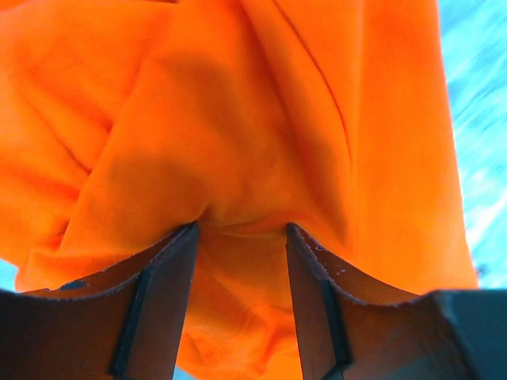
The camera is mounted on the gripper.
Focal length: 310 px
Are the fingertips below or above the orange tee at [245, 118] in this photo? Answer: below
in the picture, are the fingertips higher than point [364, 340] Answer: yes
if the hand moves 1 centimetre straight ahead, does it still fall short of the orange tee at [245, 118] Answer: yes
